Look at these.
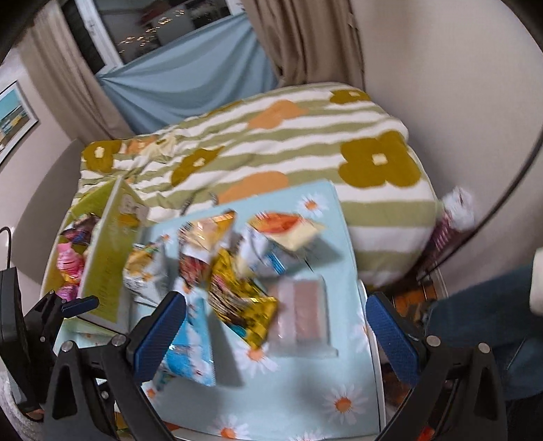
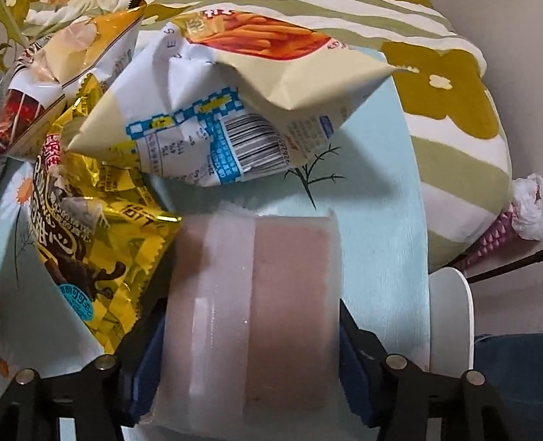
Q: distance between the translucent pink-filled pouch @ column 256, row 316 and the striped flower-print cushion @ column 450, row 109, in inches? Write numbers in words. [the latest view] Twenty inches.
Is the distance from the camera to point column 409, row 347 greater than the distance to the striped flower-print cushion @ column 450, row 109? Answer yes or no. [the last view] No.
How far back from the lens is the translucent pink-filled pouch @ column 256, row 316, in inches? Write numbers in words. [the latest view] Four inches.
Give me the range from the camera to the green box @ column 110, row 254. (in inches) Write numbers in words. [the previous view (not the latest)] Twelve inches.
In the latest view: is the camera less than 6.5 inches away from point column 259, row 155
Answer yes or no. Yes.
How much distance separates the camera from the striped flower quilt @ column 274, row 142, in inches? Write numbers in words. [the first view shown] Thirty-one inches.
